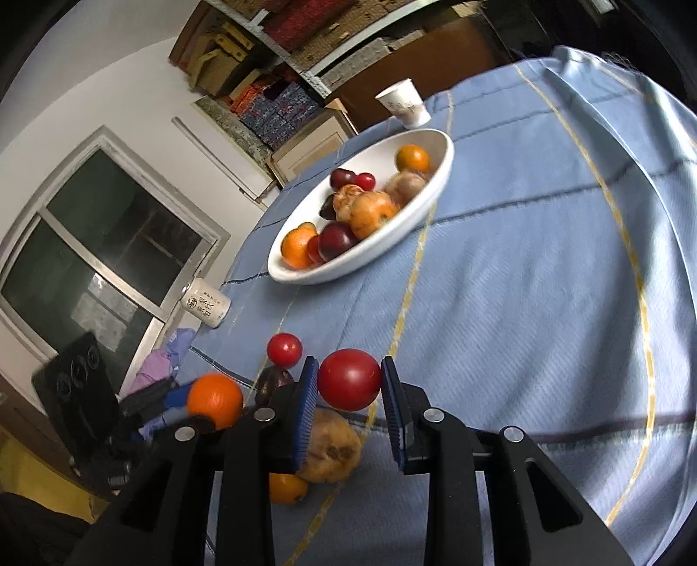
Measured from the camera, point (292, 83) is 114.2 centimetres away.
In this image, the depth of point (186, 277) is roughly 129.7 centimetres.
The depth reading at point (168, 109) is 107.3 centimetres.
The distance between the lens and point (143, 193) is 110.7 centimetres.
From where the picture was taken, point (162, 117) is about 105.5 centimetres away.
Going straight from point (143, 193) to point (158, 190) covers 10.1 centimetres.
